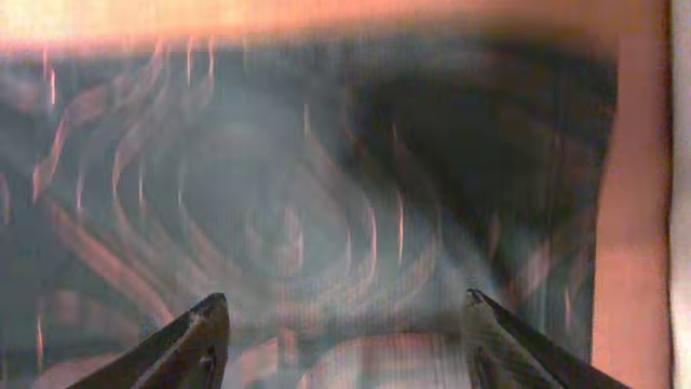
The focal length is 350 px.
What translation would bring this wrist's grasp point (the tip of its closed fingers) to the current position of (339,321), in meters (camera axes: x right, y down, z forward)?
(-0.001, 0.024, 0.067)

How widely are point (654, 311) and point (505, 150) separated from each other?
8.8 centimetres

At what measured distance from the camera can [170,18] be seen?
17.4 cm

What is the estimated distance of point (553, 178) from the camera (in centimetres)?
14.7

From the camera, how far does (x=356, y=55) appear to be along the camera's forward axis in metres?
0.16

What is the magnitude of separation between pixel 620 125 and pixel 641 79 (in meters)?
0.02

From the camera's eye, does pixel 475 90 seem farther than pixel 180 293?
No

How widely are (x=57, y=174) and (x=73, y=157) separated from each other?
1.3 cm

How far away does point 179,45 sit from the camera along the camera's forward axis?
173 mm

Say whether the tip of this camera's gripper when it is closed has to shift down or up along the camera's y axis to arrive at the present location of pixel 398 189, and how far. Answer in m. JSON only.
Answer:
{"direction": "up", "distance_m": 0.036}

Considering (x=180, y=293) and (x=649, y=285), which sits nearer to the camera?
(x=649, y=285)

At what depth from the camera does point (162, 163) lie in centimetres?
17.5

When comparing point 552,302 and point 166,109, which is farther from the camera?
point 166,109

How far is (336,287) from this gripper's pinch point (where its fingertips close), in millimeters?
67

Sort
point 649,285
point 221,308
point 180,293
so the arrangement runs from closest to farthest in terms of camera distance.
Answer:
point 221,308
point 649,285
point 180,293

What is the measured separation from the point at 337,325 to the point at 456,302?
5.5 centimetres

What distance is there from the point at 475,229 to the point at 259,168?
102 millimetres

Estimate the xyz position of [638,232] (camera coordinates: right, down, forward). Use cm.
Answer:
(12.2, 1.6, 14.3)

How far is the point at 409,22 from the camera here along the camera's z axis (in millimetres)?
157

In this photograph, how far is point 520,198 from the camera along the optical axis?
0.15 meters

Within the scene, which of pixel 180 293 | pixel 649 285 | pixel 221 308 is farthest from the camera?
pixel 180 293

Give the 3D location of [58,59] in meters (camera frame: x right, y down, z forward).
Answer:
(-0.150, -0.070, 0.184)

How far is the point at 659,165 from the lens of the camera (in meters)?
0.14

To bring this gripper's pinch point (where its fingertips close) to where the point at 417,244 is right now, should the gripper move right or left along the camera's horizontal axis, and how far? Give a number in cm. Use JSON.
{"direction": "right", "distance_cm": 3.4}

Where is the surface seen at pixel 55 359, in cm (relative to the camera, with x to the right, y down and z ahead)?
(-15.2, 8.8, 18.4)

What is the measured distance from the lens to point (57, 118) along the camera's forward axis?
0.18m

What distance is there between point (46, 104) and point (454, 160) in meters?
0.21
